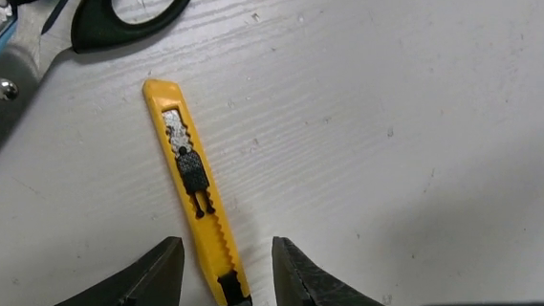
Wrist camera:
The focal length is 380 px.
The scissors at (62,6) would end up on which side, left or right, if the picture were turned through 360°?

left

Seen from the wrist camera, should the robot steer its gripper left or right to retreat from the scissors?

right

